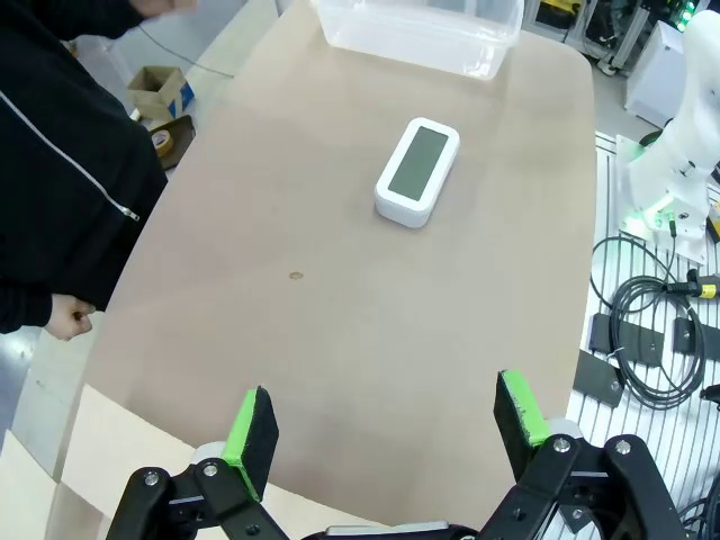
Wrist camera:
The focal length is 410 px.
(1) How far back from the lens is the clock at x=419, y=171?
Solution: About 477 millimeters
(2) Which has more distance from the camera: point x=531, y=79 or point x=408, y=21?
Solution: Point x=531, y=79
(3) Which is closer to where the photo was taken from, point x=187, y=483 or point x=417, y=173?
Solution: Point x=187, y=483
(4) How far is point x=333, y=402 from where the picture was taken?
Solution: About 436 millimeters
